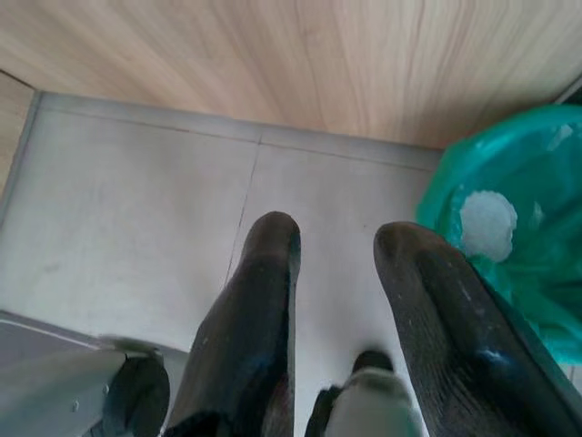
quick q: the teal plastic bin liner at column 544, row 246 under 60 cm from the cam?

yes

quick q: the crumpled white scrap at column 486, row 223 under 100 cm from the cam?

yes

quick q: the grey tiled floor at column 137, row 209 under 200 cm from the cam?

yes

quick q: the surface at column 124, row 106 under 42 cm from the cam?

no

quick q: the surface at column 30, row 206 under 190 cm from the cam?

yes

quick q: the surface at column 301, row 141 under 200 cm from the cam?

yes

